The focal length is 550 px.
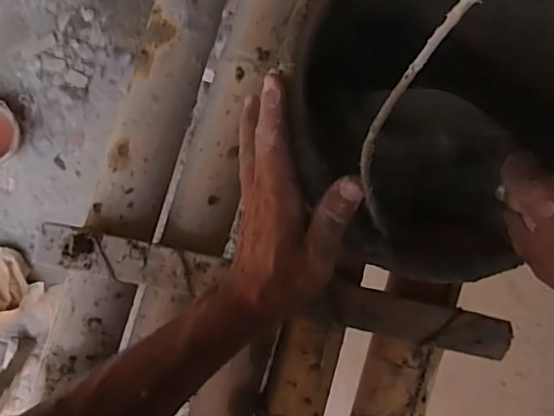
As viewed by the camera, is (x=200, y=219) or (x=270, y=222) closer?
(x=270, y=222)

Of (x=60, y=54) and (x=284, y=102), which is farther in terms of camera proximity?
(x=60, y=54)

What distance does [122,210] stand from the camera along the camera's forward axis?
1.657 feet

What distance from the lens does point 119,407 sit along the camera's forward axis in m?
0.339

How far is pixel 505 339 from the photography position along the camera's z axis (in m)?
0.505

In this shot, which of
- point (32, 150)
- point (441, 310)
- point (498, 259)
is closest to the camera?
point (498, 259)

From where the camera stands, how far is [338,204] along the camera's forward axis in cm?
33.7

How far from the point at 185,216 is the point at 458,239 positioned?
9.65 inches

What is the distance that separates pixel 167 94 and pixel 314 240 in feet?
0.817

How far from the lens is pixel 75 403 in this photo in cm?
33.8

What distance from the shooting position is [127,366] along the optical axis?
1.145 feet

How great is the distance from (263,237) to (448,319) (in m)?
0.238

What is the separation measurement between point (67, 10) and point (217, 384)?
2.385 metres

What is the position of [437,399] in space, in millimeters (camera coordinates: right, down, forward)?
(284, 338, 967)

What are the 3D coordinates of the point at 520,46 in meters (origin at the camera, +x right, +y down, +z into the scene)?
(0.193, -0.128, 0.434)

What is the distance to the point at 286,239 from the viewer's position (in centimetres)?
34.0

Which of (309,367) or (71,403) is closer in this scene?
(71,403)

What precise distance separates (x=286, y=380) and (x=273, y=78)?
31.2 cm

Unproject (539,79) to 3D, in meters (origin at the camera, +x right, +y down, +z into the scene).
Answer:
(0.206, -0.101, 0.431)

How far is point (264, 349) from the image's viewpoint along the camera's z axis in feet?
1.724

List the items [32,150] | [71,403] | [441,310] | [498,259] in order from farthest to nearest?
[32,150], [441,310], [498,259], [71,403]

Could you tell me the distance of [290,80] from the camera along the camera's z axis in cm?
34.4

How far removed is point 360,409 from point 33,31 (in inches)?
94.86
